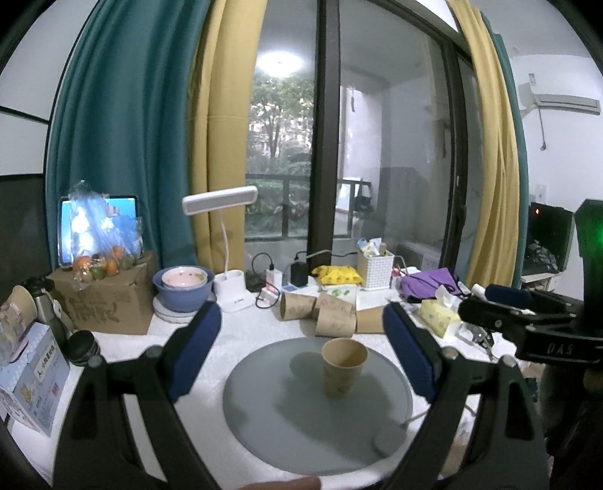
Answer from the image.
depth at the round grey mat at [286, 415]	27.7 centimeters.
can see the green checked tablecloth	No.
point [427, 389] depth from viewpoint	6.2 centimeters.
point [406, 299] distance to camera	63.6 centimeters.
